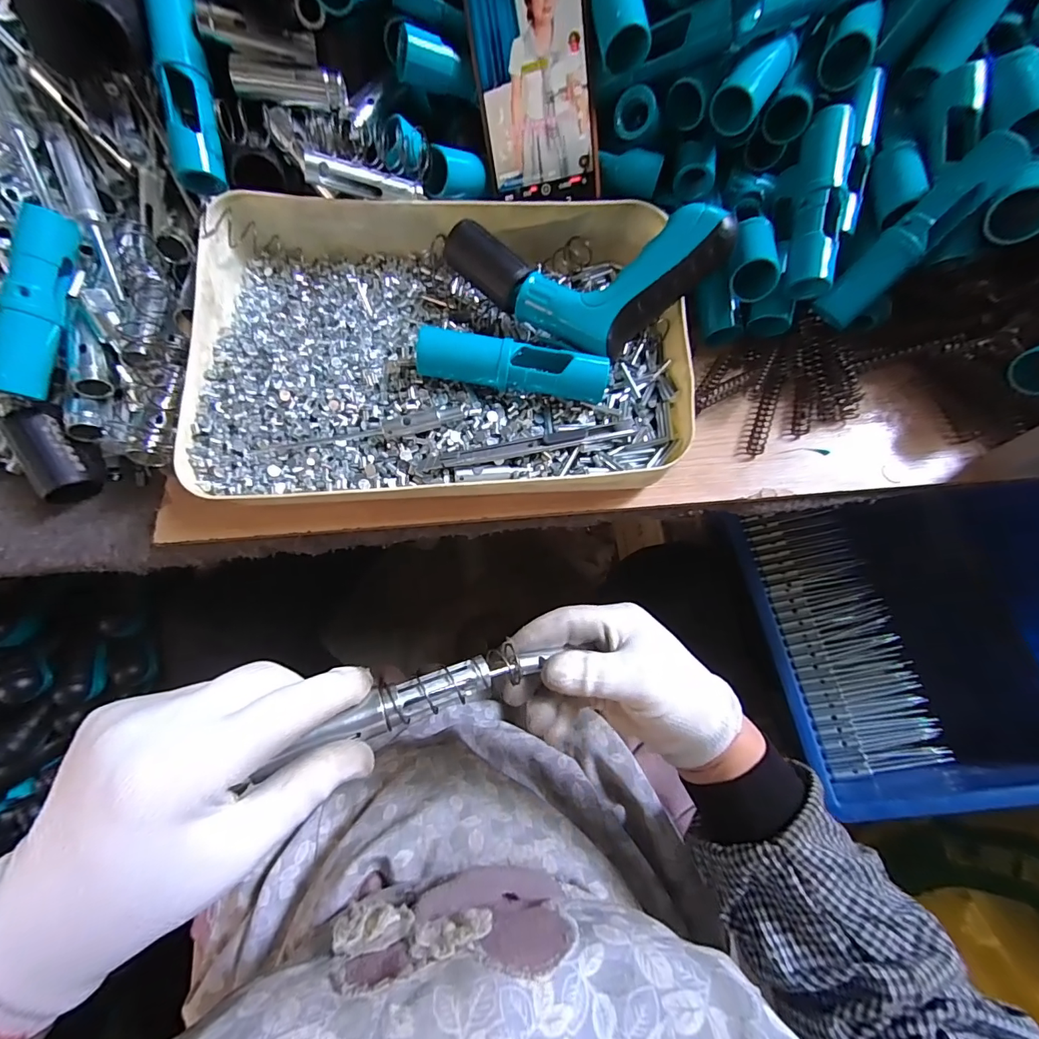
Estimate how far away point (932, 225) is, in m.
0.287
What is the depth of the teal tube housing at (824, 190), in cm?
30.9
